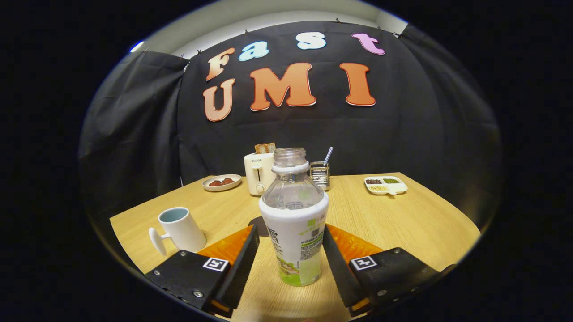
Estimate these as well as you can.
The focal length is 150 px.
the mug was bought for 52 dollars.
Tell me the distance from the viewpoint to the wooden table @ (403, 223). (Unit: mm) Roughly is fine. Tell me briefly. The scene depth at the wooden table @ (403, 223) is 222mm.
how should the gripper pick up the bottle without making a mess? keep it upright and grip it gently around the middle, since the top is open.
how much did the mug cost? 52 dollars
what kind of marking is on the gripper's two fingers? each one has a small square black and white marker on it.
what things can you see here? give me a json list ["plastic bottle", "mug", "toaster", "bread", "plate", "divided dish", "metal holder", "wooden table", "black curtain", "wall letters", "gripper fingers"]
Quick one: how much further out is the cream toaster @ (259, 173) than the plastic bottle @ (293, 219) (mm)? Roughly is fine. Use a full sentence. From the viewpoint, the cream toaster @ (259, 173) is farther than the plastic bottle @ (293, 219) by approximately 341mm.
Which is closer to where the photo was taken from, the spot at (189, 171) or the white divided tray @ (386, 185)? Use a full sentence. The spot at (189, 171) and the white divided tray @ (386, 185) differ in depth, and the closer of them is the white divided tray @ (386, 185).
